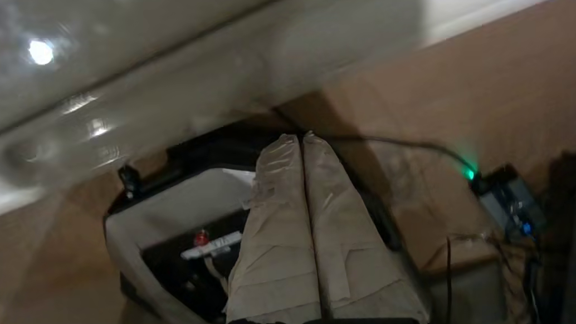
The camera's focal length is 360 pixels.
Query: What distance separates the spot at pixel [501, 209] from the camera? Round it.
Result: The spot at pixel [501, 209] is at a depth of 85 centimetres.
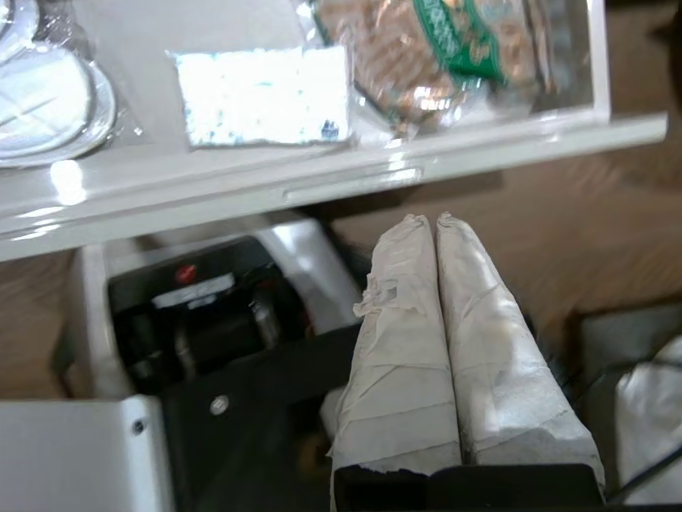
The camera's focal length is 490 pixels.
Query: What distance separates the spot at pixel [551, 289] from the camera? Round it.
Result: The spot at pixel [551, 289] is at a depth of 104 centimetres.
